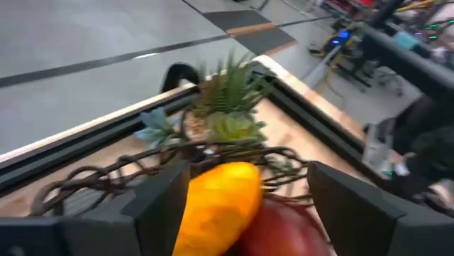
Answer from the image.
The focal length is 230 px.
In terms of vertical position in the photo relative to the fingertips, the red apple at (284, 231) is further down.
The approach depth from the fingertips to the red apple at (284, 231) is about 4 cm.
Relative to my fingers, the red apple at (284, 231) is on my right.
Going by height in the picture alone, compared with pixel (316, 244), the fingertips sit higher.
